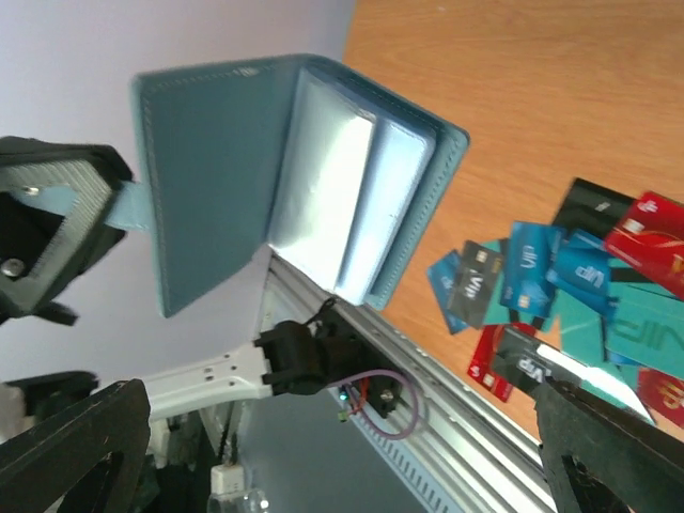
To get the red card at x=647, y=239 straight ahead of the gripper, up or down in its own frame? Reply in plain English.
In the gripper frame, the vertical direction toward the red card at x=647, y=239 is down.
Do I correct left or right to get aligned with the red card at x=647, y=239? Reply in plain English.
The side of the gripper that the red card at x=647, y=239 is on is the right.
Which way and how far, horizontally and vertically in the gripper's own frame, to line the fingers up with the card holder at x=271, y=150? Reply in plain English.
Aligning the claw with the card holder at x=271, y=150 in the end effector's frame takes 0.030 meters left and 0.033 meters up.
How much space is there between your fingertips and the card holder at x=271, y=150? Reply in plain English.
From the end effector fingertips to the card holder at x=271, y=150 it is 0.120 meters.
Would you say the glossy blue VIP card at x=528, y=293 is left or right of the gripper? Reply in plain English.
Aligning the TCP with the glossy blue VIP card at x=528, y=293 requires a shift to the right.
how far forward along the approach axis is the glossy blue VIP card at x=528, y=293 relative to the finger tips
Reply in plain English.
Along the gripper's pointing direction, the glossy blue VIP card at x=528, y=293 lies ahead of the fingertips by 0.276 meters.
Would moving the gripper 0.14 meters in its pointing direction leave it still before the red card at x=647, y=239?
Yep.
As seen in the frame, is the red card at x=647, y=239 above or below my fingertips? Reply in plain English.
In the frame, the red card at x=647, y=239 is above the fingertips.
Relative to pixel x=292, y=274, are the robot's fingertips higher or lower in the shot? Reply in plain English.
In the shot, the robot's fingertips appear lower than pixel x=292, y=274.
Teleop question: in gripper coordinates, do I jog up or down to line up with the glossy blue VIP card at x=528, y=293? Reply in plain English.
For pointing at the glossy blue VIP card at x=528, y=293, the required vertical shift in gripper coordinates is down.
